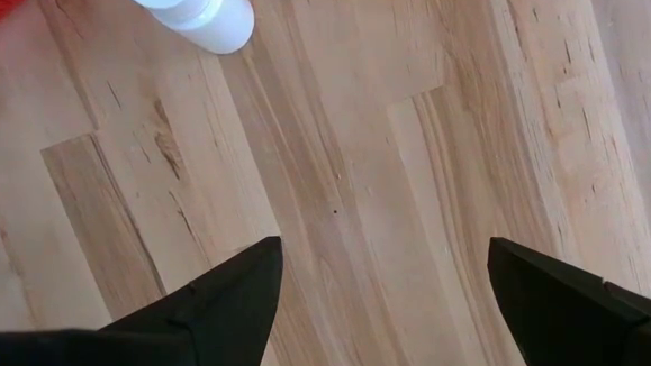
<question>how to center the jaws on the bottle at 206,11? left or right, up or down, how much
In mm, please. A rough figure will do.</question>
<answer>Go 80 mm left and 74 mm up.</answer>
<question>How much further along its pointing direction must the tool tip go to reach the level of the white cap at 173,7? In mm, please. A rough figure will do.</question>
<answer>76 mm more.</answer>
<question>gripper has to go left to reach the white cap at 173,7? (Y/N)</question>
<answer>Y</answer>
<question>How much approach distance remains between the fingertips and the bottle at 206,11? In mm, please. A rough figure will do.</question>
<answer>Approx. 90 mm.</answer>
